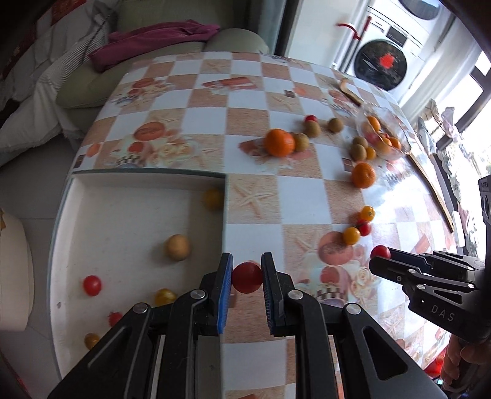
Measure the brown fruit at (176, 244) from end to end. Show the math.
True size: about 2.5 cm
Endpoints: (174, 234), (179, 261)
Size in the image = sqrt((179 - 174)^2 + (261 - 234)^2) = 27 px
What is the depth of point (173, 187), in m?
0.201
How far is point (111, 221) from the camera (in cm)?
17.9
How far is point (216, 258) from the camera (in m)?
0.181
